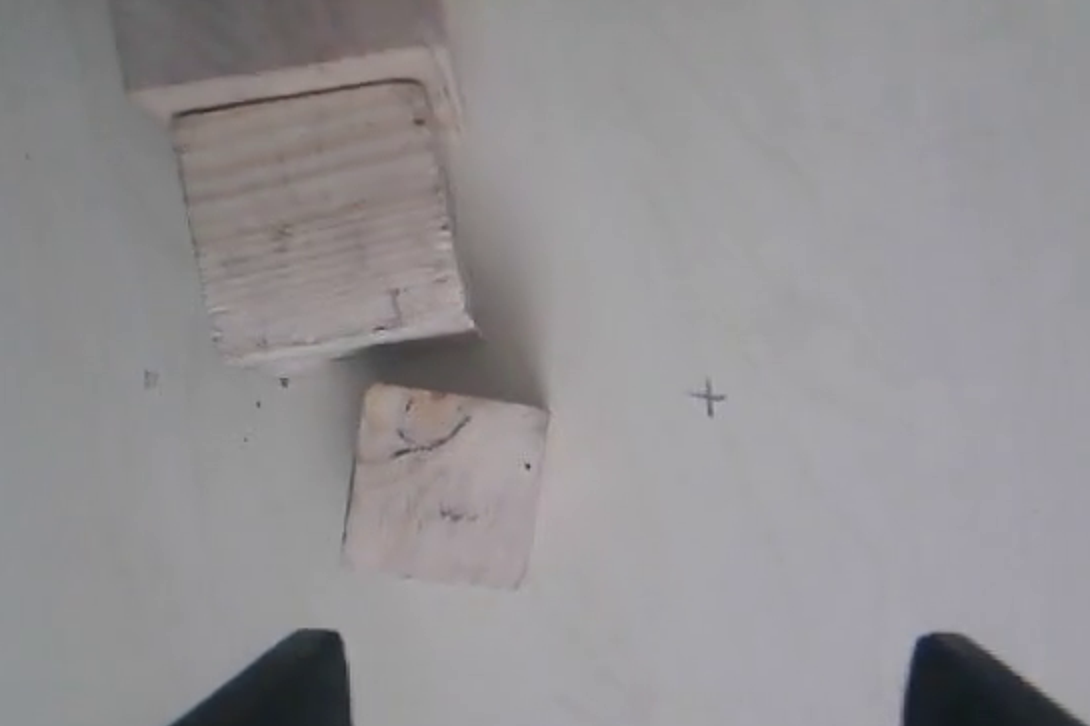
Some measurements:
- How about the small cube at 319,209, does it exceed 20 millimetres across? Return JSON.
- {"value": true}
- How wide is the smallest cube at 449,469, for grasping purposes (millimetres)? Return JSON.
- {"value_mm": 38}
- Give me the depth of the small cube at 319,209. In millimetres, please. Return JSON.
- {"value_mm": 195}
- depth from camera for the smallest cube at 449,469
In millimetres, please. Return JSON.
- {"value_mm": 204}
